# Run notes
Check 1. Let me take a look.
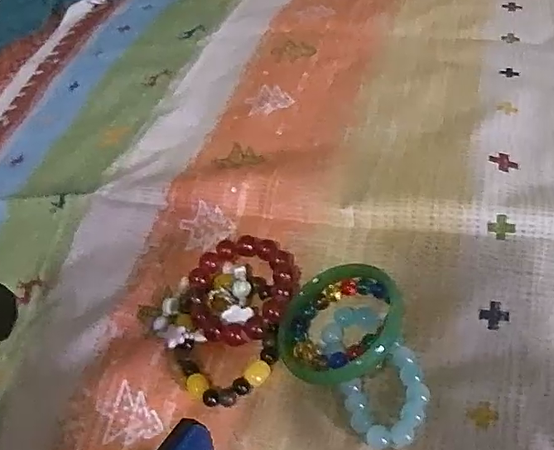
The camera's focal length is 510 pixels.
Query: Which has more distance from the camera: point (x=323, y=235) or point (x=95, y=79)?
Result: point (x=95, y=79)
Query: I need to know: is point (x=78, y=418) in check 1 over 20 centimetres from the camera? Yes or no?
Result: yes
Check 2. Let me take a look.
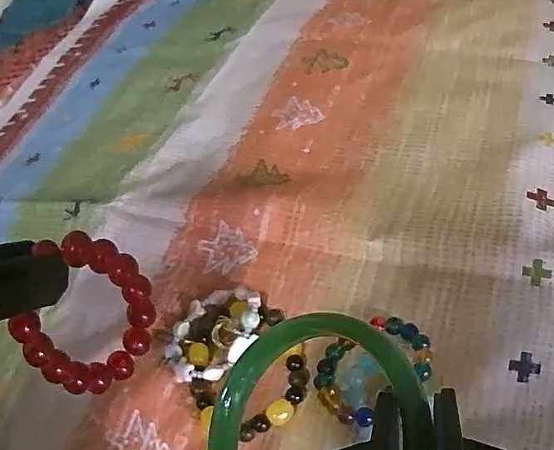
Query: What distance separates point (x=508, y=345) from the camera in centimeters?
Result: 23.3 centimetres
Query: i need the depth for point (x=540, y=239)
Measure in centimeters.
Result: 26.3 centimetres
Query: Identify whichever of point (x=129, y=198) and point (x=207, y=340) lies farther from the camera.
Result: point (x=129, y=198)
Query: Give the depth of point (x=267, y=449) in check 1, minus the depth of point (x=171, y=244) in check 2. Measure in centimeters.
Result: -10.4 centimetres
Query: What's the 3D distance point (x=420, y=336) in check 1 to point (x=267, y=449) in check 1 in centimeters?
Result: 9.9 centimetres
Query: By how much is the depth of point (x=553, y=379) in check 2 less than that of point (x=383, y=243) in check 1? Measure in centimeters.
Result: 8.1 centimetres
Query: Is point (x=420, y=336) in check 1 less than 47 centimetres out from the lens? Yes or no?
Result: yes
